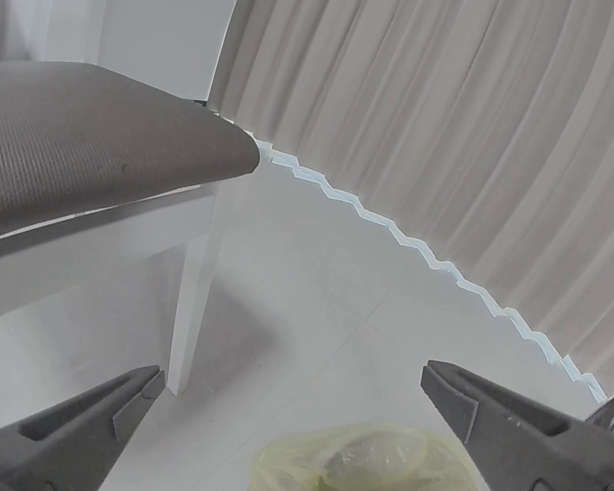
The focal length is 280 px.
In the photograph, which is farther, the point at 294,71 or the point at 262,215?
the point at 294,71

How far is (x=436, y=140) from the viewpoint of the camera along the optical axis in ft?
3.967

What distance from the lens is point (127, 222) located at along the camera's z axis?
6.37 inches

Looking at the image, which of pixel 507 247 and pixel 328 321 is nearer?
pixel 328 321

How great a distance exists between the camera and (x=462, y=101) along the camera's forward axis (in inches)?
42.32

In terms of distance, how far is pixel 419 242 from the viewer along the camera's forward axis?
1.370 m

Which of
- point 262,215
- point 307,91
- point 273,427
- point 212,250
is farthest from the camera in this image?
point 307,91

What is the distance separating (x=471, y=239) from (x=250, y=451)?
121.2 centimetres

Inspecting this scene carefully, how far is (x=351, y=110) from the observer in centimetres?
138.1

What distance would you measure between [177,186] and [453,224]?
130.0 centimetres

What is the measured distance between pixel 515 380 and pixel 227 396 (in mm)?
963

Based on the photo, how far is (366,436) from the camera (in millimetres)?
267

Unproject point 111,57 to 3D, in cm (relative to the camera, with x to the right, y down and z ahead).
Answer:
(-108.1, -104.4, 116.0)

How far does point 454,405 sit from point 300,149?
161.8 cm

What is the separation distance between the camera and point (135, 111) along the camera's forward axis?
180 mm

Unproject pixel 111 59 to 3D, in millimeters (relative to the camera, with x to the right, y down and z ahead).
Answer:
(-1082, -1036, 1165)

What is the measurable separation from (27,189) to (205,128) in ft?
0.444

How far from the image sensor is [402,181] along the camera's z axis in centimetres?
132.5

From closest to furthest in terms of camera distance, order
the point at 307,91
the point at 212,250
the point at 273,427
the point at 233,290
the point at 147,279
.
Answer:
the point at 212,250 → the point at 273,427 → the point at 147,279 → the point at 233,290 → the point at 307,91

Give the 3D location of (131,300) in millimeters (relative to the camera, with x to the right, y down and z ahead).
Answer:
(-372, 123, 535)

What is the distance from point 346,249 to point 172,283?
66.2cm

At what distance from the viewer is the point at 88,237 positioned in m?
0.140
